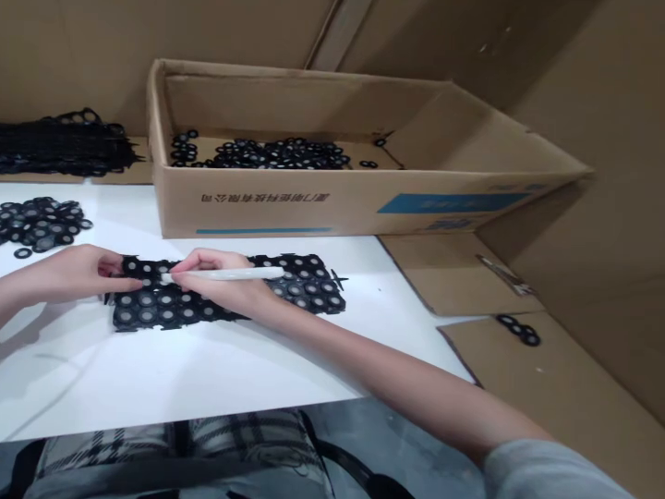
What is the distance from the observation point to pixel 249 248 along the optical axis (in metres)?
0.39

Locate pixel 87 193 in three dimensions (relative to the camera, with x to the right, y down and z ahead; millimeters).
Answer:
(-333, -110, 319)

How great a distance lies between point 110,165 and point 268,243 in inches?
11.60

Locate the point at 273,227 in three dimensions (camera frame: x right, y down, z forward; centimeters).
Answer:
(-7.2, -3.9, 37.9)

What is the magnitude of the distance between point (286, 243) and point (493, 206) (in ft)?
0.88

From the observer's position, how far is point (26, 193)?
270 mm

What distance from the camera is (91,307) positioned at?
234mm

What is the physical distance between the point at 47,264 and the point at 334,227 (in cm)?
34.7

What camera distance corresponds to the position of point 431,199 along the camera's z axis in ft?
1.39

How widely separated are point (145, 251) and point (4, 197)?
224 millimetres

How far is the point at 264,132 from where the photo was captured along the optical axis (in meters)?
0.52

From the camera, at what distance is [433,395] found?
294 millimetres

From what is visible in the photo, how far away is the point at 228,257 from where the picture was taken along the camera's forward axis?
0.28 metres

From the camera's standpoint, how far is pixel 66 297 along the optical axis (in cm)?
17.6

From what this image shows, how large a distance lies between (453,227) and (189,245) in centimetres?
39.2

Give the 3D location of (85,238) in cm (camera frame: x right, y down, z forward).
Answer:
(-29.4, -1.9, 27.8)

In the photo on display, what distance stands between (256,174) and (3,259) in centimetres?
31.2

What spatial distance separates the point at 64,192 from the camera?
11.85 inches
